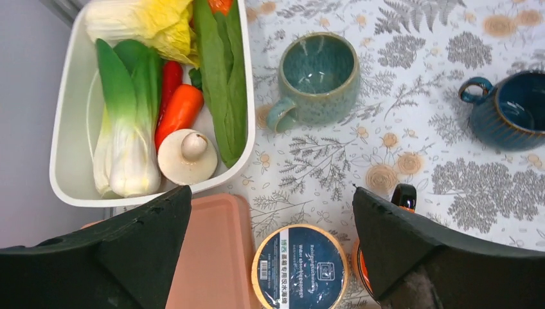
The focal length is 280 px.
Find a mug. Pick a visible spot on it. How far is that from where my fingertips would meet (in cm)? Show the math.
Where the fingertips would meet: pixel (269, 192), depth ≈ 14.9 cm
Mug: pixel (319, 67), depth ≈ 40.0 cm
Forward = object depth - fingertip depth = 40.0 - 14.9 = 25.1 cm
Right of the fingertips ≈ 6.8 cm
Down from the fingertips ≈ -14.8 cm
Distance = √(forward² + right² + down²) = √(25.1² + 6.8² + (-14.8)²) = 29.9 cm
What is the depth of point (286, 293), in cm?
29.5
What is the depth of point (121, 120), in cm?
35.8
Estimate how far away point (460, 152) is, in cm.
34.8
